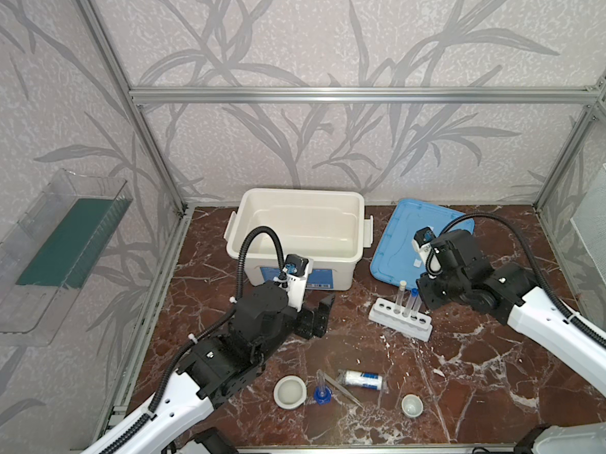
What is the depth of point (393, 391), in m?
0.864
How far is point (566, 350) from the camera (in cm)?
48.5
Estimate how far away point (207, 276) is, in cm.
107.3
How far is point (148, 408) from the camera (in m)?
0.465
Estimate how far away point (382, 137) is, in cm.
110.2
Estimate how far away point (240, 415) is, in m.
0.835
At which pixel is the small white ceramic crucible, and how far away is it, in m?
(412, 405), 0.838 m
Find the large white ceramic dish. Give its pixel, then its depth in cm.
(290, 392), 85.2 cm
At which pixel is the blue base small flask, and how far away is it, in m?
(322, 395), 0.859 m
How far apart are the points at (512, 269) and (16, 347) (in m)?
0.845
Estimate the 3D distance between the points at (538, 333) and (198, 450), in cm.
57.3
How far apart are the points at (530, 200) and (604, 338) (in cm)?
90.8
